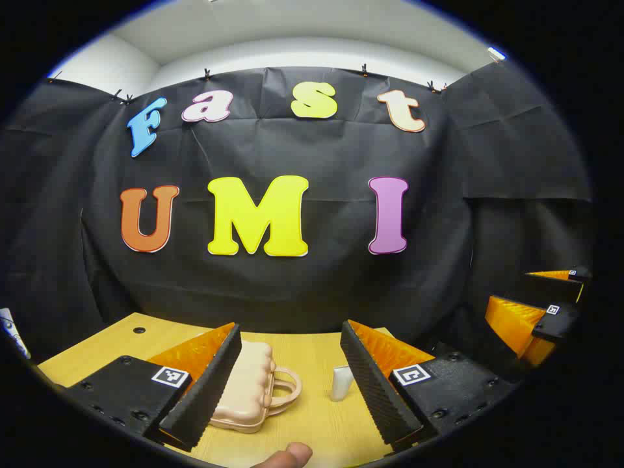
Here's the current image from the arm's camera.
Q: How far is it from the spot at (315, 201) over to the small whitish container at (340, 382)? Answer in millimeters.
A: The distance is about 563 mm.
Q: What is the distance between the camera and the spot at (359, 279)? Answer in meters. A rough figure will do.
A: It's 0.68 m away.
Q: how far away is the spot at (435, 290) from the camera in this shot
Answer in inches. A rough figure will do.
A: About 28 in.
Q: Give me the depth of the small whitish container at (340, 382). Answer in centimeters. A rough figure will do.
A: The camera is 28 cm from the small whitish container at (340, 382).
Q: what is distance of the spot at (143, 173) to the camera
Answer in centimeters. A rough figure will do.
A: Roughly 60 cm from the viewpoint.
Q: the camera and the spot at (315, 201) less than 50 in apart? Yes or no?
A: Yes.
